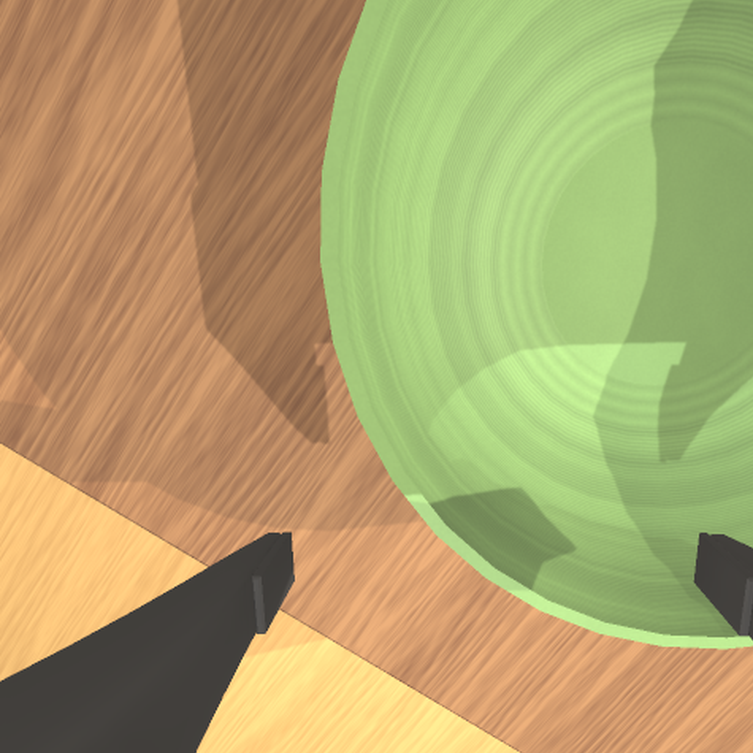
- Give the vertical distance between the gripper's pointing direction and the bowl at column 620, row 287 in the hand-mounted camera view. In meters, please. Roughly is fine. Digits only. Count up as positive.
= +0.06
- How far ahead of your fingertips is the spot at pixel column 217, row 143, counting only the way the gripper faces, in meters? Roughly is fine. Digits only.
= 0.04
- Which way is the bowl at column 620, row 287, left or right of the gripper jaws?
= right
- The spot at pixel column 672, row 430 — how much sideways and how much up or down to line up, in meters? Roughly is fine. Digits only. Count right and up as positive.
= (+0.06, +0.02)
- how far left-right is the spot at pixel column 217, row 143 relative to the hand
In meters, please. Roughly is fine. Digits only. Use signs: + is right.
= -0.07
